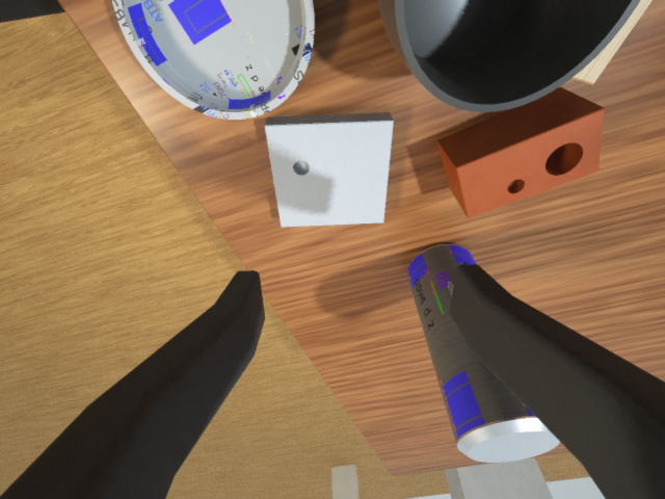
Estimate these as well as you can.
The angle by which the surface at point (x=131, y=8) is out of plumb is 8°.
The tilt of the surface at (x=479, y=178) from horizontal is 0°.
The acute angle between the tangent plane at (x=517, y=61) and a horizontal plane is 88°.
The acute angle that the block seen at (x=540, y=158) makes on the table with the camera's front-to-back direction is 67°.
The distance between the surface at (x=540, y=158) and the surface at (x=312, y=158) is 5 inches.
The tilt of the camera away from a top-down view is 41°.
